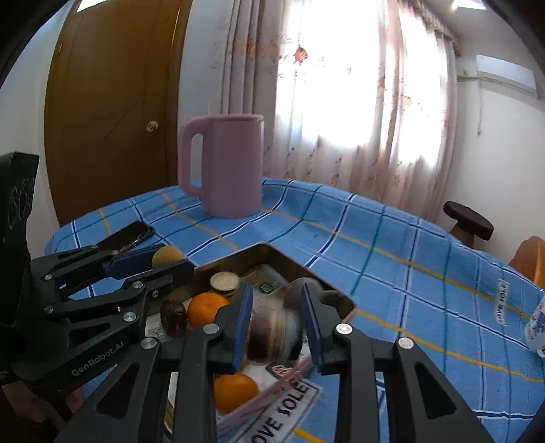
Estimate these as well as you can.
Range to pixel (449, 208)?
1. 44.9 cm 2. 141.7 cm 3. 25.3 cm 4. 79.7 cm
2.
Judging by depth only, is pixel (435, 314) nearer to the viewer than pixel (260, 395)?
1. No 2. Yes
1.
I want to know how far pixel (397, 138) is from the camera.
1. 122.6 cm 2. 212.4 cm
1.
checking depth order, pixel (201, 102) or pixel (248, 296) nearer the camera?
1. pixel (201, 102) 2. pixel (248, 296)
2.
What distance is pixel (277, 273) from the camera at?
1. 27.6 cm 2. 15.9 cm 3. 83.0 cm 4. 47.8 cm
1.
